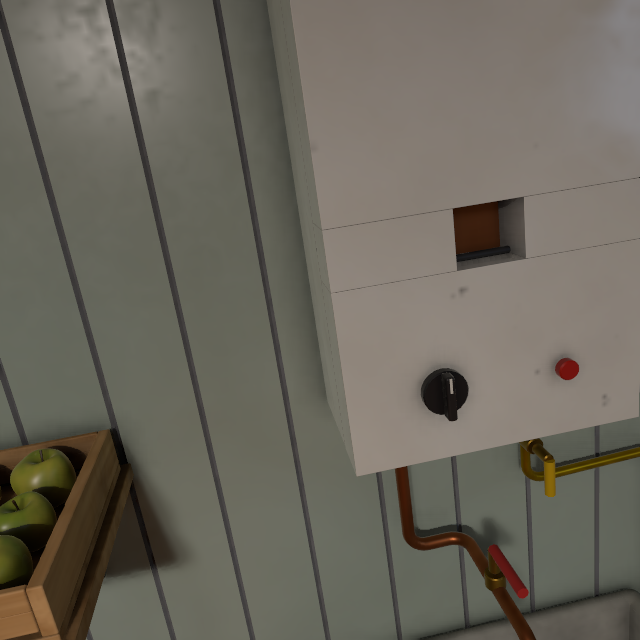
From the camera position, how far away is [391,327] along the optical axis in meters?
0.564

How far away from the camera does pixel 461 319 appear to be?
22.54 inches

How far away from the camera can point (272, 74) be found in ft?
2.167

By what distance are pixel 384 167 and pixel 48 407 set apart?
51.4 centimetres

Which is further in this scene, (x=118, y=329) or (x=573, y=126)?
(x=118, y=329)

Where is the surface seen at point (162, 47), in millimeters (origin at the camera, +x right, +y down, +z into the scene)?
(-173, -299, 636)

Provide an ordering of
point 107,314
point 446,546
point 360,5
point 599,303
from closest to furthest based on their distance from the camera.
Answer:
point 360,5 → point 599,303 → point 107,314 → point 446,546

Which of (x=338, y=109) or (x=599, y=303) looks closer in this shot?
(x=338, y=109)

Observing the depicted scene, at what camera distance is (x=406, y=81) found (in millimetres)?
502

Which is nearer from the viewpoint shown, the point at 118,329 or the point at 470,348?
the point at 470,348

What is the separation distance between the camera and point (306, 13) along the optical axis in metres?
0.475

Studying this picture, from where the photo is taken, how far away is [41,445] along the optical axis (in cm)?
71.7

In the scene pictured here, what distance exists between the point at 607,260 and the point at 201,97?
47.0cm

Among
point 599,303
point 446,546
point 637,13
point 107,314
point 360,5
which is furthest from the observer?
point 446,546

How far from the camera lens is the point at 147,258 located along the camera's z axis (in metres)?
0.696

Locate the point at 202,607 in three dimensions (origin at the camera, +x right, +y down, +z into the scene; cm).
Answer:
(-17.2, 42.0, 84.6)

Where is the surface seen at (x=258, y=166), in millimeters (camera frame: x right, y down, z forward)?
(-73, -182, 686)

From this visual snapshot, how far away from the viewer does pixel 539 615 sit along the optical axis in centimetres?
92.4

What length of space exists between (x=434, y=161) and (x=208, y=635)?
750 millimetres

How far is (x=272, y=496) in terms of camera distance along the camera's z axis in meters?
0.813

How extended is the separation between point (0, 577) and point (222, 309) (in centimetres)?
36.2

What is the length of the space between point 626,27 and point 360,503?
2.143ft

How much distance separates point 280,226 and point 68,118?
26.4 centimetres
